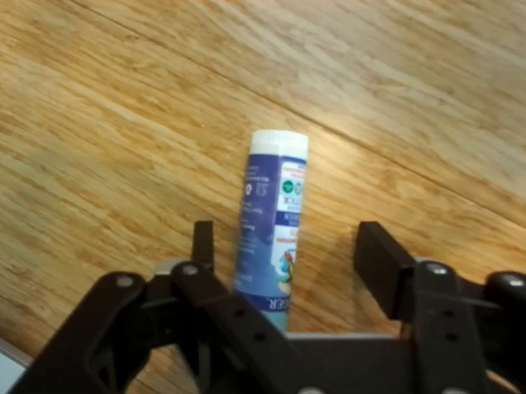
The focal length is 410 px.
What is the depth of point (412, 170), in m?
0.170
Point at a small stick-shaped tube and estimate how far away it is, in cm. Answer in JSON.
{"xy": [269, 223], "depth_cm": 16.2}
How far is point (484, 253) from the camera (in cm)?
16.5
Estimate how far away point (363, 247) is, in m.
0.155
